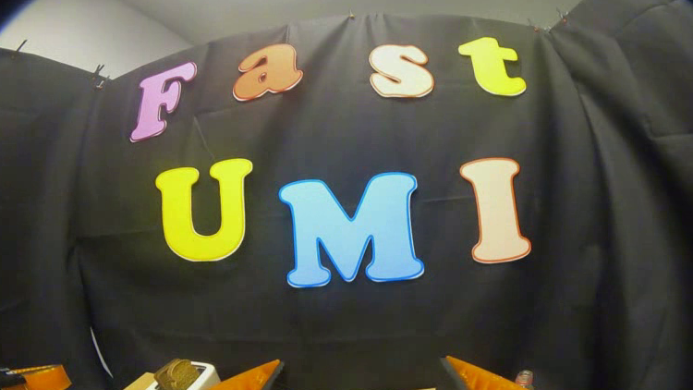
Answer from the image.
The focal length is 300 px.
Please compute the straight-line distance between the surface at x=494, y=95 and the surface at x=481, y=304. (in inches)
25.9 inches
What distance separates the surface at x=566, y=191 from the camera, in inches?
25.2 inches
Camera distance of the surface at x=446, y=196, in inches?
27.3 inches
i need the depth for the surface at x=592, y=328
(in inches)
20.2 inches
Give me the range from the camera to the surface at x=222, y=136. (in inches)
30.1 inches
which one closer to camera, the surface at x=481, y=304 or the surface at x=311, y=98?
the surface at x=481, y=304
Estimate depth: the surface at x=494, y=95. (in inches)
29.4 inches
